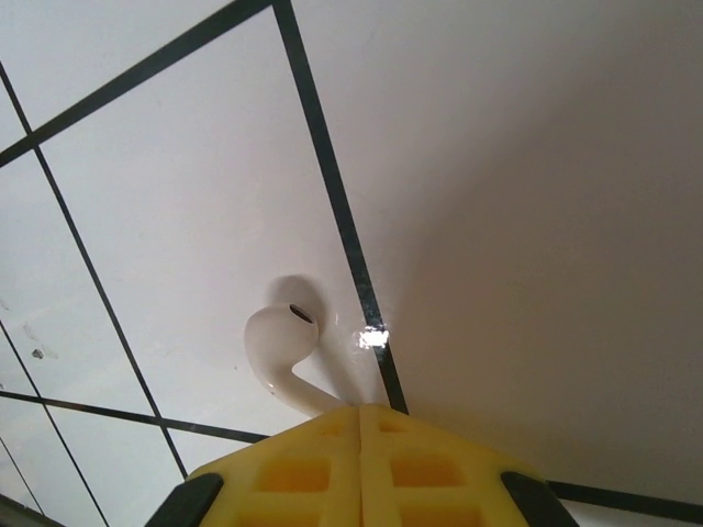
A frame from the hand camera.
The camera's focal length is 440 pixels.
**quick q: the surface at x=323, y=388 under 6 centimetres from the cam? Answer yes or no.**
no

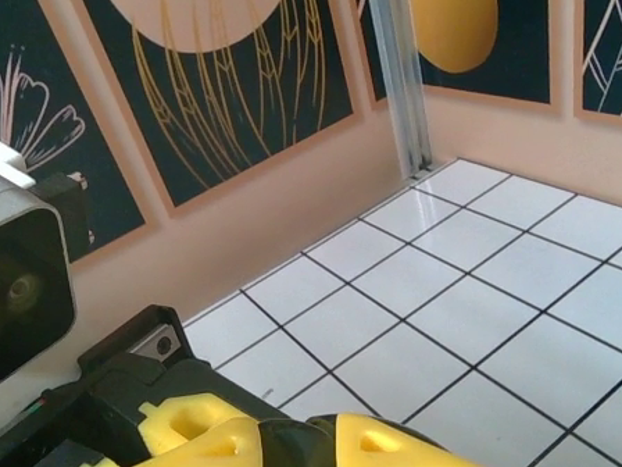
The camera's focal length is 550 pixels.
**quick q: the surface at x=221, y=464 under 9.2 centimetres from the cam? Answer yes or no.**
yes

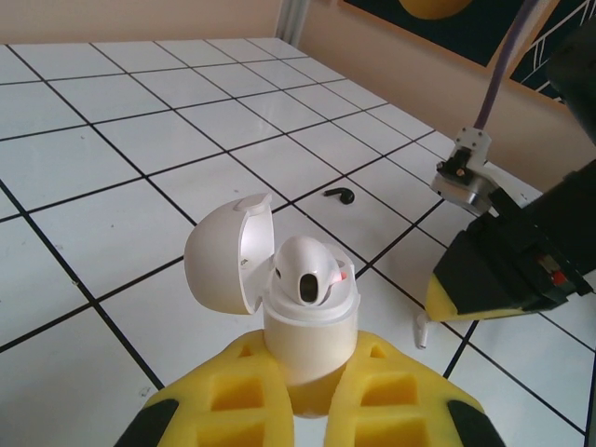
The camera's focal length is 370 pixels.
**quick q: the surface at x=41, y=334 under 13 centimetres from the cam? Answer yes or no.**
no

